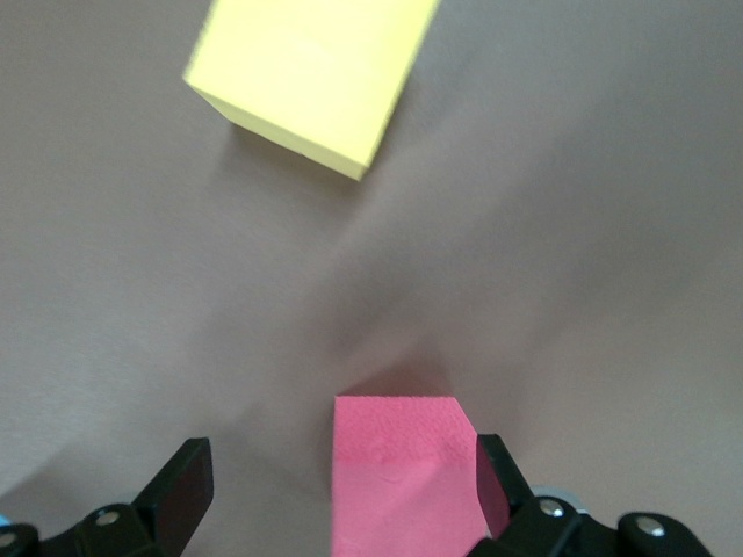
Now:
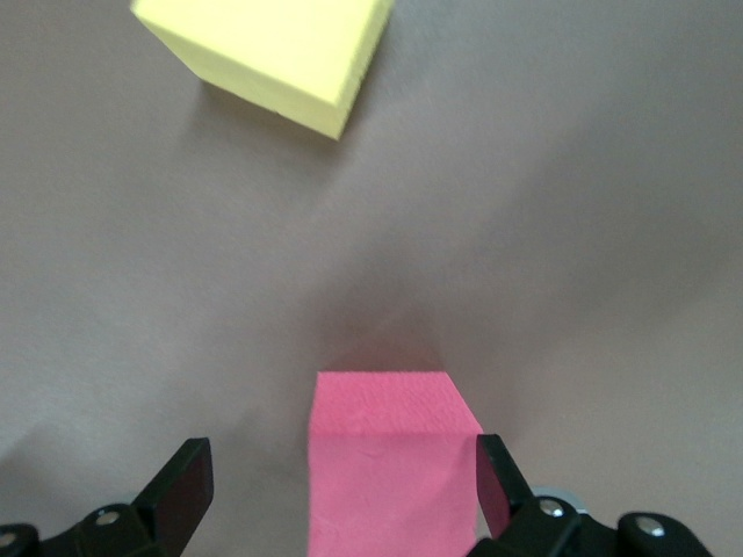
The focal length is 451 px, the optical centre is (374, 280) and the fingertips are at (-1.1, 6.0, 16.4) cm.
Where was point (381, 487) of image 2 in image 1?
[399, 510]
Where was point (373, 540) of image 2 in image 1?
out of view
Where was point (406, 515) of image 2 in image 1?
[422, 536]
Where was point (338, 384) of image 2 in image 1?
[355, 409]
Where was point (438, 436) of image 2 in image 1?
[451, 464]
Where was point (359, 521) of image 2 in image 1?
[378, 541]
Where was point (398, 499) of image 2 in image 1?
[414, 521]
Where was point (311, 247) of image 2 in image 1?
[331, 279]
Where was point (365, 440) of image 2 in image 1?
[384, 466]
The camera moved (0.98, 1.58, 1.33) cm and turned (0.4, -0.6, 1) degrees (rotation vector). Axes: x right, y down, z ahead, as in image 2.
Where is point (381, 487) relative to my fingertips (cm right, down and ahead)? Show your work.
In image 1: (399, 510)
Lens distortion: small
Without the rotation = (399, 510) rotated by (-0.4, 0.6, -1) degrees = (408, 514)
Disparity in x = 408 - 381 = 27 px
Pixels from centre = 408 - 374 = 34 px
Depth = (focal length × move right - pixels from centre × move ahead) / disparity = (451 × 0.98 - 34 × 1.33) / 27 = (441.98 - 45.22) / 27 = 396.76 / 27 = 14.7 cm
Right of the camera = (x - centre x) × depth / focal length = (381 - 374) × 14.7 / 451 = 0.2 cm
Down from the camera = (y - centre y) × depth / focal length = (487 - 280) × 14.7 / 451 = 6.7 cm
Offset = (right, down, depth) - fingertips = (0.2, 6.7, 14.7) - (-1.1, 6.0, 16.4) = (1.3, 0.7, -1.7) cm
Between the fingers? yes
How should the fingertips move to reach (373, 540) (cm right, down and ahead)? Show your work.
In image 1: out of view, so can't triangulate
Depth ≈ 15.1 cm
Right of the camera = (x - centre x) × depth / focal length = (373 - 374) × 15.1 / 451 = 0.0 cm
Down from the camera = (y - centre y) × depth / focal length = (540 - 280) × 15.1 / 451 = 8.7 cm
Offset = (right, down, depth) - fingertips = (0.0, 8.7, 15.1) - (-1.1, 6.0, 16.4) = (1.1, 2.7, -1.3) cm
Between the fingers? no
